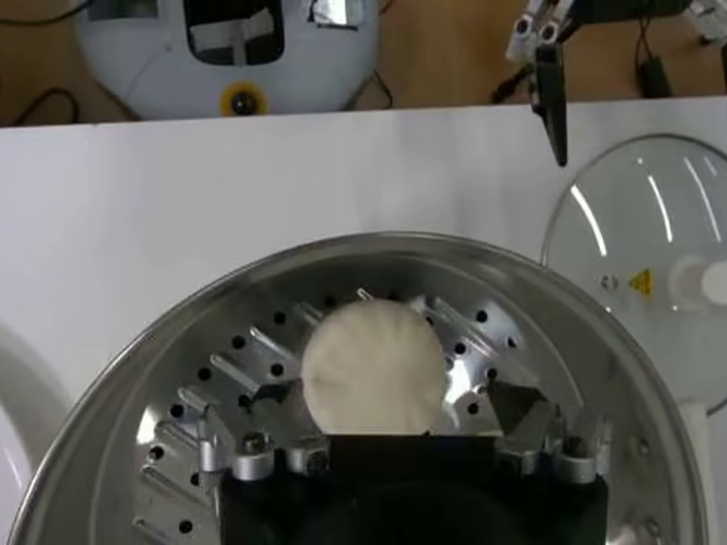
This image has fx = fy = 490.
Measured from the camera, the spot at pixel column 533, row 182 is 457 mm away.
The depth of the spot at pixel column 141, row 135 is 385 mm.
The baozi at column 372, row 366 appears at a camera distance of 231 mm.
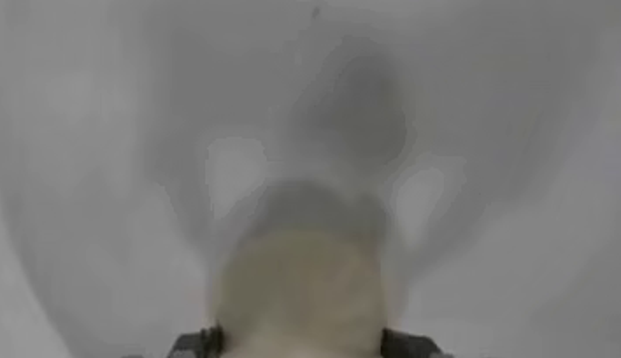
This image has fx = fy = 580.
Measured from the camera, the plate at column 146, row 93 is 243 mm away.
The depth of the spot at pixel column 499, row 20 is 255 mm.
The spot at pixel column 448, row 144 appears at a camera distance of 257 mm.
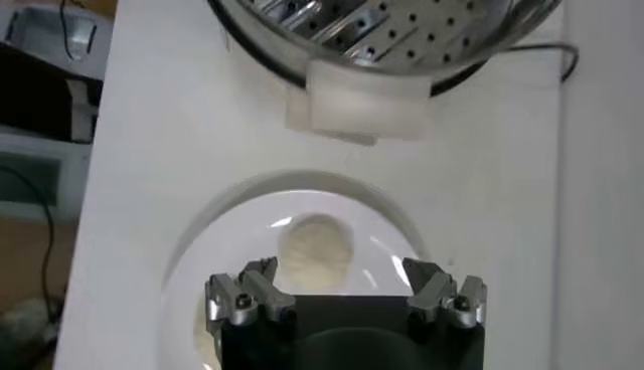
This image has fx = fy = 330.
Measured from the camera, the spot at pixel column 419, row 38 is 284 mm away.
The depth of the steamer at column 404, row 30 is 282 mm.
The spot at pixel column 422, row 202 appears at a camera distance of 422 mm.
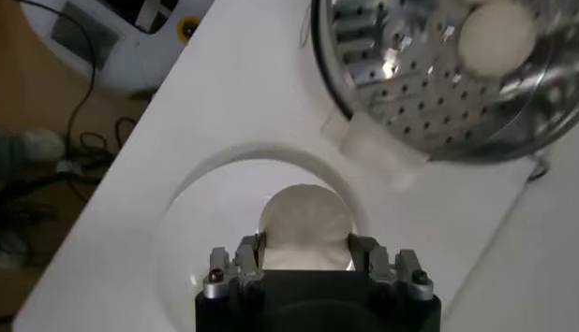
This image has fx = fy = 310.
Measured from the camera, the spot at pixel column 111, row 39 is 899 mm away.
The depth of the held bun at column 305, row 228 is 230 mm.
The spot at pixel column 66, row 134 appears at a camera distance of 1134 mm.
